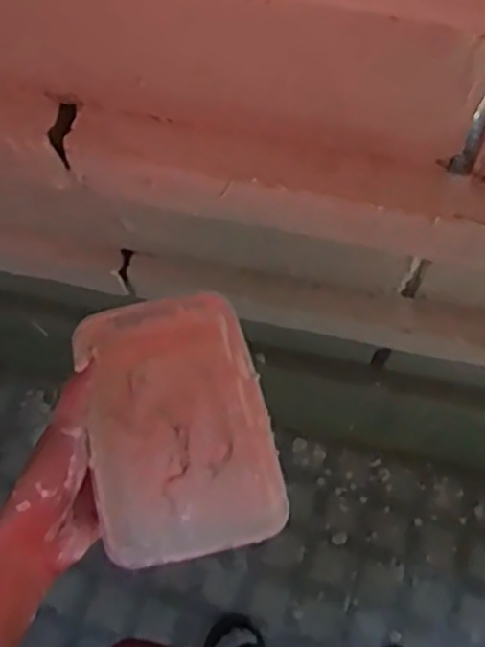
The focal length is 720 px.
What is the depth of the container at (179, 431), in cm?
48.6
